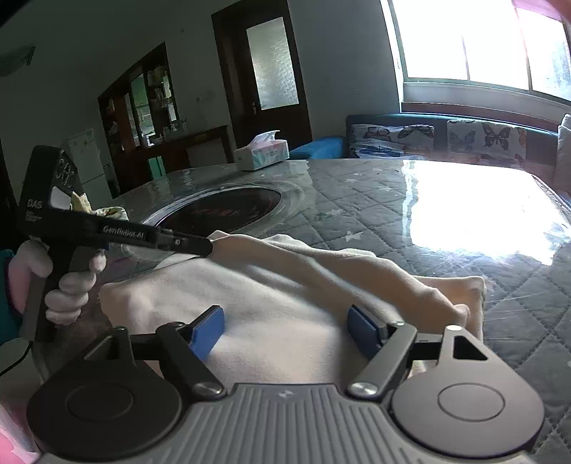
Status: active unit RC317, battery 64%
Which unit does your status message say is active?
RC317
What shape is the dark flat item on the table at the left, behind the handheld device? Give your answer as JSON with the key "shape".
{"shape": "round"}
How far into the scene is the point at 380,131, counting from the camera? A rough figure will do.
~64 inches
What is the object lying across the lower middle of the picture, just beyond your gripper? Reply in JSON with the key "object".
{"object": "cream cloth"}
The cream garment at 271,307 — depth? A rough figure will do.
~6 inches
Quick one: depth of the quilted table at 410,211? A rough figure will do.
~12 inches
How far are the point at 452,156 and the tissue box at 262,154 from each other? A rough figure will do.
~57 inches
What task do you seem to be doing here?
Handling or folding a cloth
